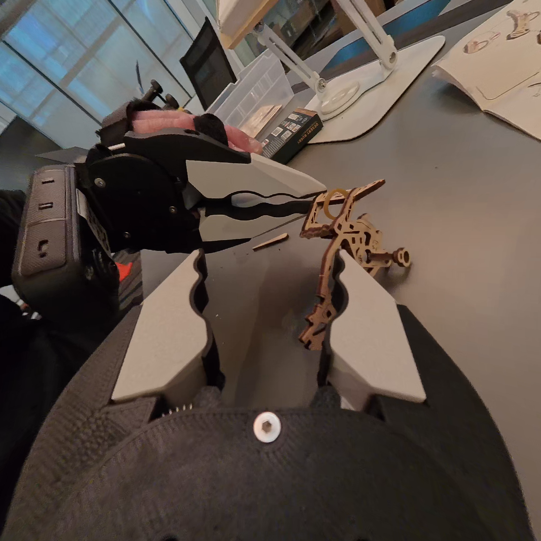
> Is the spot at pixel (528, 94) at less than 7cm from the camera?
no
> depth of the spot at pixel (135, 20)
371.1cm
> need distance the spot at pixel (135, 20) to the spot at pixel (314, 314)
588.6cm
